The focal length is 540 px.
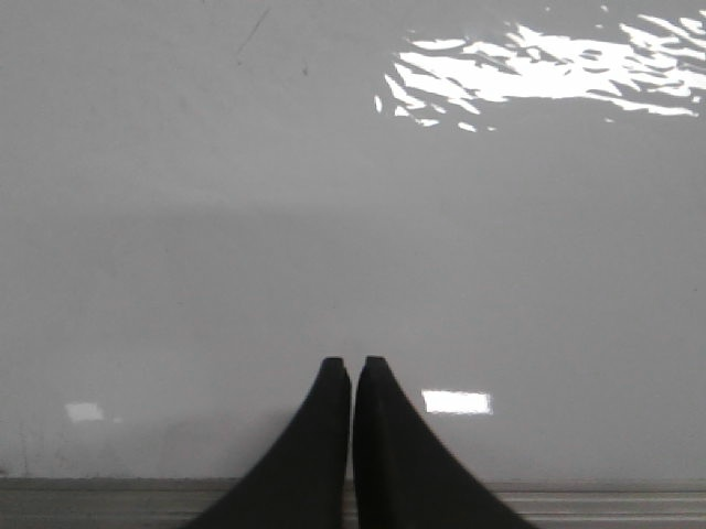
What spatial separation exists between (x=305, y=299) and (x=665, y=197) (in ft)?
0.328

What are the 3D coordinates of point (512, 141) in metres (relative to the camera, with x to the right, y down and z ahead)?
(0.043, -0.027, 0.147)

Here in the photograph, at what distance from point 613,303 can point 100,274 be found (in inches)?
5.28

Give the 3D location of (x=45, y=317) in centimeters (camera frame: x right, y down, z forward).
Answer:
(-8.0, 2.0, 14.3)

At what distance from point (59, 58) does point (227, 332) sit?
0.090m

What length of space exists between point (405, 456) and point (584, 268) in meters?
0.086

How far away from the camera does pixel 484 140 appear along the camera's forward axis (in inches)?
5.80

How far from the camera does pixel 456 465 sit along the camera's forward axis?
76mm

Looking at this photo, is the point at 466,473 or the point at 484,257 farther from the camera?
the point at 484,257

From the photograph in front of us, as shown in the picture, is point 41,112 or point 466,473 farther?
point 41,112

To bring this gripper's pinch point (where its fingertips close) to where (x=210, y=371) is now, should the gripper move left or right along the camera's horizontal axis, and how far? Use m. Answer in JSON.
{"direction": "left", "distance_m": 0.037}

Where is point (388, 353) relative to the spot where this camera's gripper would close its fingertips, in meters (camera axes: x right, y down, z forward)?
(0.009, -0.005, 0.024)

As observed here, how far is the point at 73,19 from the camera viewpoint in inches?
6.12

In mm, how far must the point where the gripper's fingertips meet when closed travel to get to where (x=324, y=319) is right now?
29

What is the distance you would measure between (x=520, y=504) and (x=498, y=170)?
83 mm

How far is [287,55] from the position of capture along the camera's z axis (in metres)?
0.153

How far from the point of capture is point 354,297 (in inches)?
5.59

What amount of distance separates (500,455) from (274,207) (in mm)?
85

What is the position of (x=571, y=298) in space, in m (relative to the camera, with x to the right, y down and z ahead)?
(0.056, 0.014, 0.140)

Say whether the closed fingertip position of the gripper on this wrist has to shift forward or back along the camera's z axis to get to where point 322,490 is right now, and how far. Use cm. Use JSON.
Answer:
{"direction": "back", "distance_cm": 4.8}

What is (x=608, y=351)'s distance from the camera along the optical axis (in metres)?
0.140

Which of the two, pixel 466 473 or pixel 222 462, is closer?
pixel 466 473

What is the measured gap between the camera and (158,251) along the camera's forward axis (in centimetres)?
14.5

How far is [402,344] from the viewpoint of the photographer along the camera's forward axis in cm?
14.0

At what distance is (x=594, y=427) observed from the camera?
0.445ft
